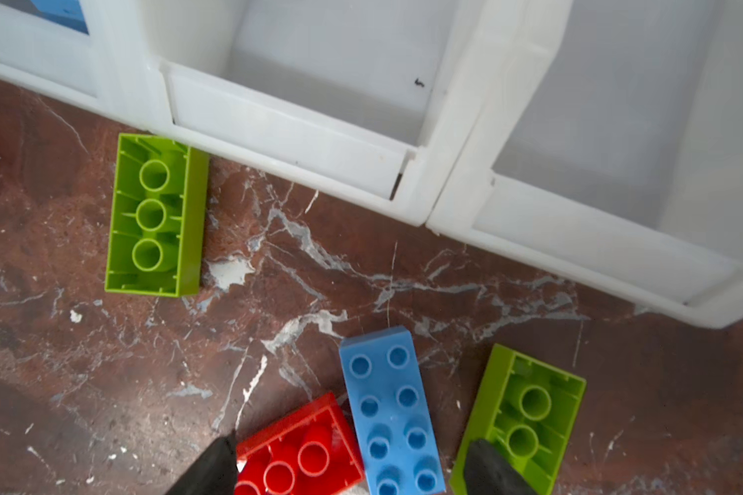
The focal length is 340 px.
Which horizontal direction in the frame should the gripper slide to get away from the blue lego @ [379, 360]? left
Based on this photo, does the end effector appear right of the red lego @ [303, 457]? yes
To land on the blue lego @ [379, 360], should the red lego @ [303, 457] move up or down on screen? up
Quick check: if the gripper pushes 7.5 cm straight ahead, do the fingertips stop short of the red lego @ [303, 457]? no
